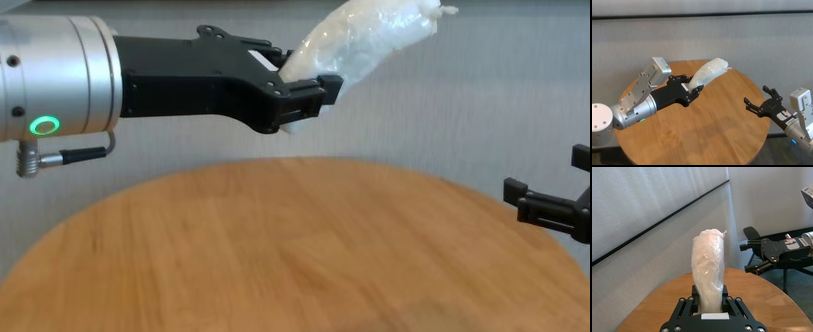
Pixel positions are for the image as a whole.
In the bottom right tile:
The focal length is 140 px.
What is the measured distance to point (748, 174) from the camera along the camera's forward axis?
0.995m

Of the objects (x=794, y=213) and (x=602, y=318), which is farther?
(x=794, y=213)

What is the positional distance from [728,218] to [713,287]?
108.4 cm

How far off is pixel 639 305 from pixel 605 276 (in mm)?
181

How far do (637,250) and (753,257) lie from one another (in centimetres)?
148.4

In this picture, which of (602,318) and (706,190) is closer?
(602,318)

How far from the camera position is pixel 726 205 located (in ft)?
3.686

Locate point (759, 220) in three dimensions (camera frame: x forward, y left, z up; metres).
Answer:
(1.121, -0.488, 0.251)

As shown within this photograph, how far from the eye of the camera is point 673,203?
2.127ft

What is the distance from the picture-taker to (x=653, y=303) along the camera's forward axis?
1.745ft

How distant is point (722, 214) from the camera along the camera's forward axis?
1.084 metres

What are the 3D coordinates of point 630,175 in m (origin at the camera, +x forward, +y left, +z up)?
(0.481, 0.254, 0.273)

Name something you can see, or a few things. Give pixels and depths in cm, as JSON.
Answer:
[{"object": "black stand leg", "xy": [785, 281], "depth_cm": 124.5}, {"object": "sandbag", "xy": [707, 266], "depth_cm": 16.1}]

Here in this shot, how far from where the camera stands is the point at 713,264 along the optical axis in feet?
0.531

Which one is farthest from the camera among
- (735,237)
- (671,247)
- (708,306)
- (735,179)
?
(735,237)

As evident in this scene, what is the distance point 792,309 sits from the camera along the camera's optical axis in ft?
1.140

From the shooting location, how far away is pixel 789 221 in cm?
102.3

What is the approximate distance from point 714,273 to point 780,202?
107.9 cm
